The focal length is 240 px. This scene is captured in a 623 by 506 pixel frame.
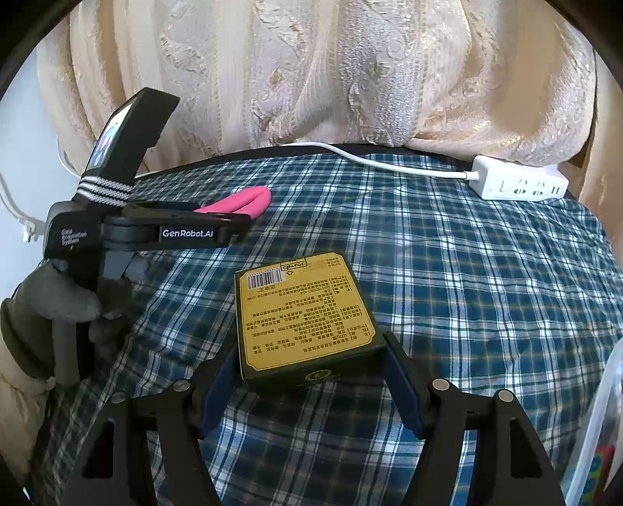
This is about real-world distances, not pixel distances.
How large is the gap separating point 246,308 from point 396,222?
14.7 cm

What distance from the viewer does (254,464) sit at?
0.296 feet

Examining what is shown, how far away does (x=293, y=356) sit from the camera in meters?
0.097

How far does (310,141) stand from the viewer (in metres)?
0.337

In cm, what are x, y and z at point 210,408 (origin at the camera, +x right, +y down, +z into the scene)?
(-3.5, 4.6, 6.8)

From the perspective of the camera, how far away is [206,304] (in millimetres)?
163

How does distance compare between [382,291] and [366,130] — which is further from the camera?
[366,130]

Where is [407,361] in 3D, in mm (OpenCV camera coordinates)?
(38, 36, 88)

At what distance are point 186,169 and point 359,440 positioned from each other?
1.596ft

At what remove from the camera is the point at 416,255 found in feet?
0.552

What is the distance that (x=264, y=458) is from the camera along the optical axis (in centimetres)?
9.2

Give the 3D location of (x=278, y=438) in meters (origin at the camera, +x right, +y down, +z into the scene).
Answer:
(-0.017, 0.083, 0.099)

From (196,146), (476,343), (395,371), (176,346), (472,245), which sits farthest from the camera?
(196,146)

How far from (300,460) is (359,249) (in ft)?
0.483

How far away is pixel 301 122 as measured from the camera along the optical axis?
300 millimetres

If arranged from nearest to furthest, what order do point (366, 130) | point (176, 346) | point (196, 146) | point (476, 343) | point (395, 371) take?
point (395, 371)
point (476, 343)
point (176, 346)
point (366, 130)
point (196, 146)

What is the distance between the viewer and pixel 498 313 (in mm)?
125

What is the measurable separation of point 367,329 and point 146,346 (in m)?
0.156

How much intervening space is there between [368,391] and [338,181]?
0.218m

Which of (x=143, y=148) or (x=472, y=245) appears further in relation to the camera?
(x=472, y=245)

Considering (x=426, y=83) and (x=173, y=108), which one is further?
(x=426, y=83)

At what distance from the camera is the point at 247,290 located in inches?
4.80

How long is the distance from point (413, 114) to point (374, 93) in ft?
0.170
